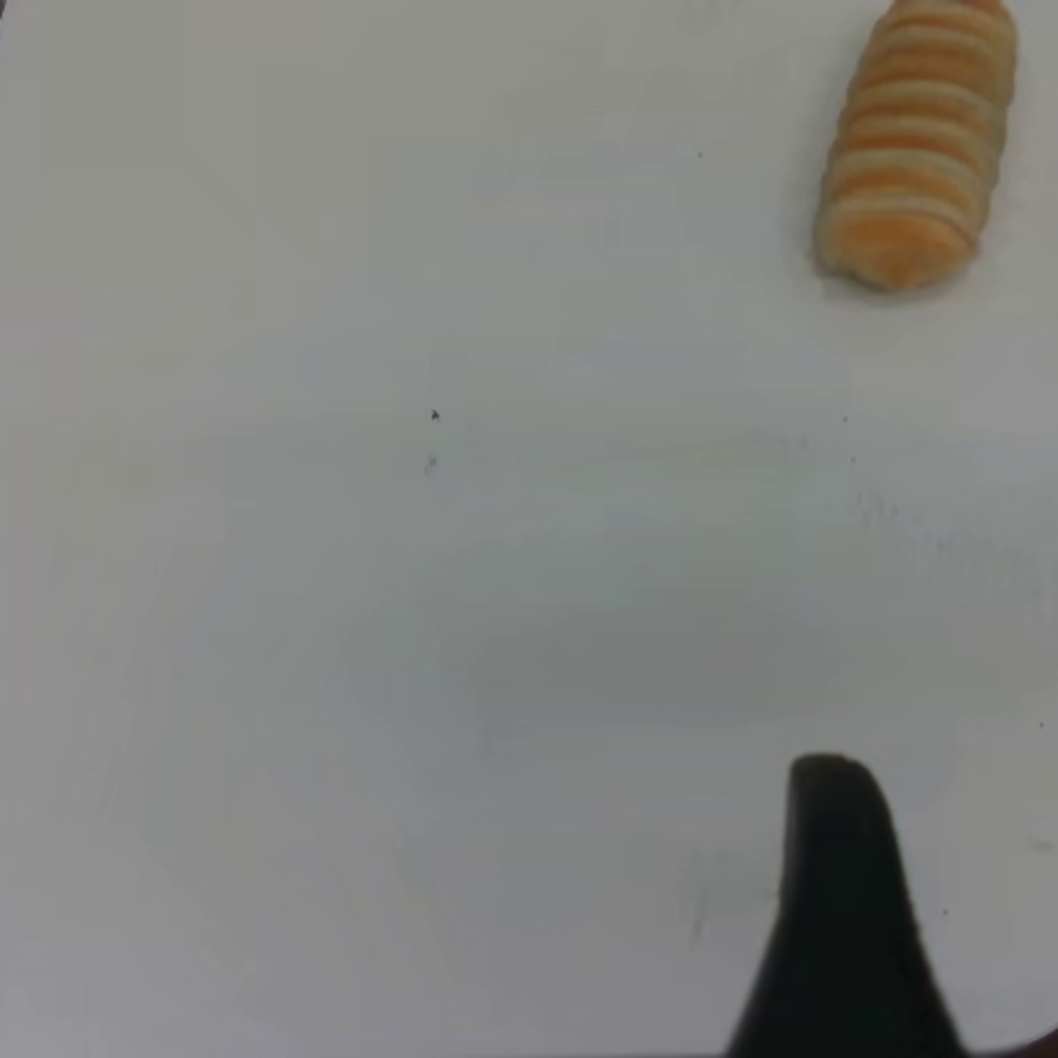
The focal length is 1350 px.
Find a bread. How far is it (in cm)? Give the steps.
Location: (915, 155)
Edge pixels: (841, 126), (999, 155)
Size in pixels = √((999 - 841)² + (155 - 126)²) = 161 px
Actual size ≈ 6.2 cm
Distance = focal length × actual size / size in pixels = 1350 × 6.2 / 161 = 52.0 cm
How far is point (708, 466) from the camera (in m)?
0.500
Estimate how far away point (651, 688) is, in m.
0.461
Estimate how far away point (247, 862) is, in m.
0.439
